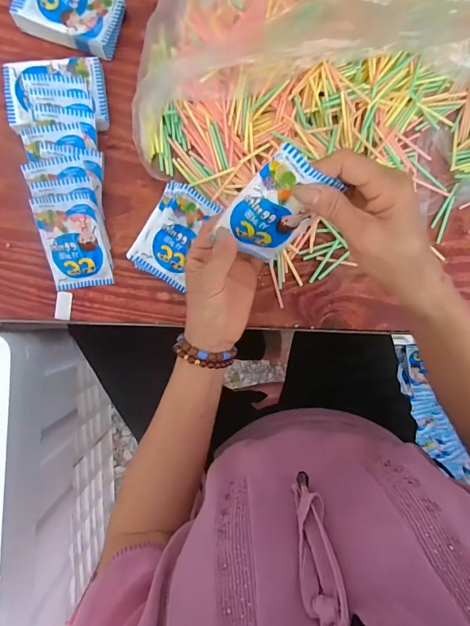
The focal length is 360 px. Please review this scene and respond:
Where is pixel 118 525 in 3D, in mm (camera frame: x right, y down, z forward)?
(-111, 202, 345)

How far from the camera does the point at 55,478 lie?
54.4cm

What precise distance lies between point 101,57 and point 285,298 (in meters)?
0.352

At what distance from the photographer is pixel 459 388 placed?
31.8 centimetres

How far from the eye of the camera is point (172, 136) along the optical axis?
0.426 metres

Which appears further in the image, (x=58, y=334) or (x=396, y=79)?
(x=58, y=334)

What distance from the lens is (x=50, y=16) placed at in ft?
1.317

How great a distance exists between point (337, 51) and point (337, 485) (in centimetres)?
37.8

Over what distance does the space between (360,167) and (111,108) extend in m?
0.325

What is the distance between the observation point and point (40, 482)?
492mm

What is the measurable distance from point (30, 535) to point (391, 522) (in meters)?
0.471

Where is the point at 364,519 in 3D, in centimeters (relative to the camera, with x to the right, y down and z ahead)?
(8.3, 13.1, 23.1)

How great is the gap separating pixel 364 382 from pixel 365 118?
37.8 cm

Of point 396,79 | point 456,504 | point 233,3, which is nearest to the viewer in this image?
point 456,504

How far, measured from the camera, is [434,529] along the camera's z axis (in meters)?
0.213

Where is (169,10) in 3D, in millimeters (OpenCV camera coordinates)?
(-65, -303, 362)

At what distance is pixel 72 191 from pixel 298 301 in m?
0.283

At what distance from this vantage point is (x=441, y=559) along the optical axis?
0.657 ft

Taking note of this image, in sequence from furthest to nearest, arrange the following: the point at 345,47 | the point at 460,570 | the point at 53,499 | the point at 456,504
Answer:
the point at 53,499
the point at 345,47
the point at 456,504
the point at 460,570

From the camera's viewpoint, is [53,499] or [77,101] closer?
[77,101]

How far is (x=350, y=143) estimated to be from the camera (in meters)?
0.438

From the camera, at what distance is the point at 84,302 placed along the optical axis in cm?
42.8
